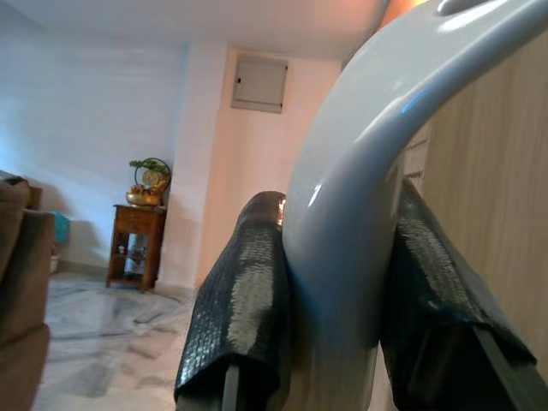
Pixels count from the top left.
Prompt: Estimate the distance between the camera and the surface at column 6, row 259.
Response: 81.6 centimeters.

Prompt: So how far is the surface at column 450, row 178 from the surface at column 300, row 394?
Response: 92.1 centimeters.

Prompt: The surface at column 450, row 178 is how far from the camera?
Response: 88.0 centimeters.

Prompt: Tell me how far into the scene the surface at column 308, row 204 sits, measured from the camera.
Response: 6.1 centimeters.

